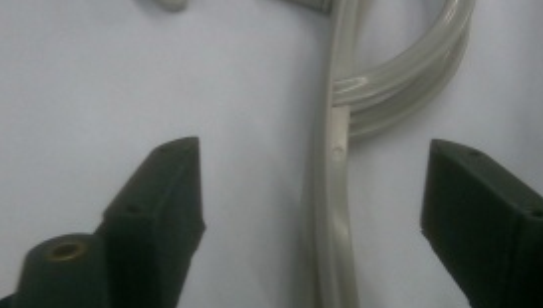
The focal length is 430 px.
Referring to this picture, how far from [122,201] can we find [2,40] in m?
0.117

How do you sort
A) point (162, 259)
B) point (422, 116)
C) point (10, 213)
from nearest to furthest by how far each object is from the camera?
point (162, 259), point (10, 213), point (422, 116)

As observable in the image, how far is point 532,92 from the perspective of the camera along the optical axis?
170 millimetres

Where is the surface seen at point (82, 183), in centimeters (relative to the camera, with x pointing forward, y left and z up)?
(13.7, 6.0, -0.9)

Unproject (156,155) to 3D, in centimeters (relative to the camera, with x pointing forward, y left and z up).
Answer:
(9.0, 2.4, 0.0)

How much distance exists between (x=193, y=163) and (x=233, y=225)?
0.048 metres

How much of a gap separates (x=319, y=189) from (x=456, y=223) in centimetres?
5.1

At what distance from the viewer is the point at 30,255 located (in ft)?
0.206

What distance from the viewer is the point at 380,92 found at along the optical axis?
5.76 inches

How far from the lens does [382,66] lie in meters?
0.146

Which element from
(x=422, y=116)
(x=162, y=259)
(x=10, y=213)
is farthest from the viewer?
(x=422, y=116)

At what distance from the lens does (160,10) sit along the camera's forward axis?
164mm

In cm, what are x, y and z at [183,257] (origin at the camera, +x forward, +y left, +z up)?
(8.3, 1.7, -2.0)

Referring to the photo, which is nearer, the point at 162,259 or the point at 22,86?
the point at 162,259

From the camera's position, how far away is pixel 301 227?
0.458 feet

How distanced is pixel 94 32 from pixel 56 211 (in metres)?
0.067

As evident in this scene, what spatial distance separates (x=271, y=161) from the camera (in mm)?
146

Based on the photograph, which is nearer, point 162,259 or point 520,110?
point 162,259

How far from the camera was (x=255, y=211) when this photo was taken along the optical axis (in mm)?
140

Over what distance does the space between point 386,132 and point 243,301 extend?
77mm

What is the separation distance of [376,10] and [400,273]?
0.342 ft

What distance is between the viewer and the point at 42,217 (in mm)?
131

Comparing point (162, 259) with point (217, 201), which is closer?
point (162, 259)
